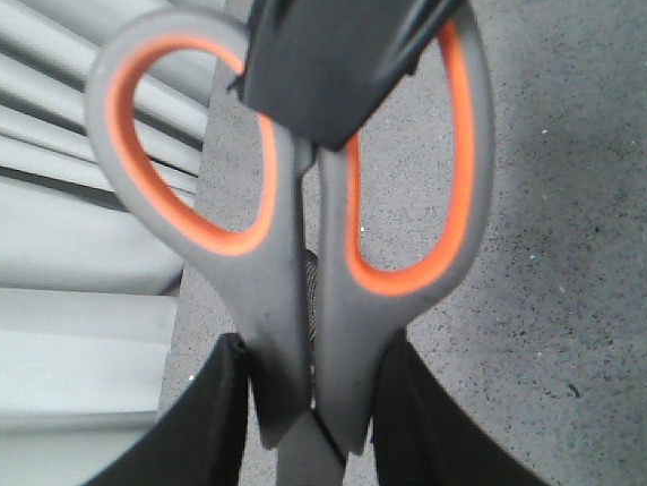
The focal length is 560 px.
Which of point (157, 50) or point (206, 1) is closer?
point (157, 50)

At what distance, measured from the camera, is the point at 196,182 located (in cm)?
69.9

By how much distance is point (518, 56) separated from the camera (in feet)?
1.474

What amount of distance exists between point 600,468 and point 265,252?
32.3 cm

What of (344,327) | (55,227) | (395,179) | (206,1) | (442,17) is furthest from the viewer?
(206,1)

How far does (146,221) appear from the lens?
0.097 m

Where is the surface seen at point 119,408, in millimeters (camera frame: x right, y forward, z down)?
(-211, 586, 170)

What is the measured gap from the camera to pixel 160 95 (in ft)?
2.186

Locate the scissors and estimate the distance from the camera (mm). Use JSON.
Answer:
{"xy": [293, 299], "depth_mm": 100}

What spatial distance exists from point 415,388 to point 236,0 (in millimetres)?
754

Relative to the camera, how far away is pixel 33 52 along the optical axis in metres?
0.580

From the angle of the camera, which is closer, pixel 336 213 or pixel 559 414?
pixel 336 213

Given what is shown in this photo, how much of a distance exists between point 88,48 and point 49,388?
34.9 centimetres

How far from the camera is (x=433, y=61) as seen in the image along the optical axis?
1.651 ft

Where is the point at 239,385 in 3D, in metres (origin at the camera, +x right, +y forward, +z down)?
(-0.014, 0.093, 0.023)

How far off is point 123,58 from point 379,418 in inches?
3.01

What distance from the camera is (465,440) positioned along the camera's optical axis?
0.259ft

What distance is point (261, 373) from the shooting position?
0.106m
